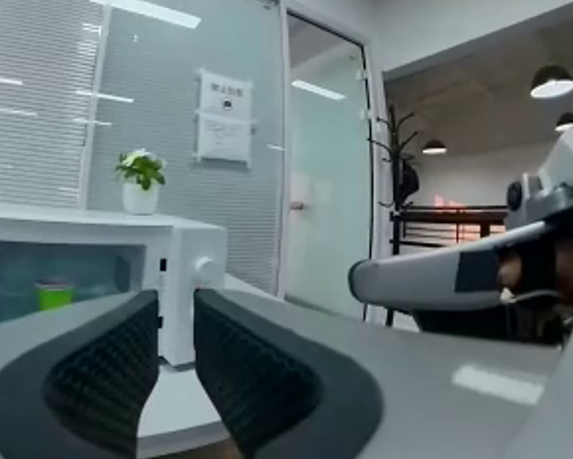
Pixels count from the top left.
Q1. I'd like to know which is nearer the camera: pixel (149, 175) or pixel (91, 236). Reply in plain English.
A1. pixel (91, 236)

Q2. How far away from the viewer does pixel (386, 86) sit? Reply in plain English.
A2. About 9 feet from the camera.

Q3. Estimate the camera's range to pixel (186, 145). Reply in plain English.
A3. Somewhere near 5 feet.

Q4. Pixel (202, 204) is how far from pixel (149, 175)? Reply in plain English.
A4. It comes to 3 feet.

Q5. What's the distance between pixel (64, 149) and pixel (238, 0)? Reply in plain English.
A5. It's about 5 feet.

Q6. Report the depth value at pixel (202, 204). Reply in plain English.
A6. Close to 5 feet.

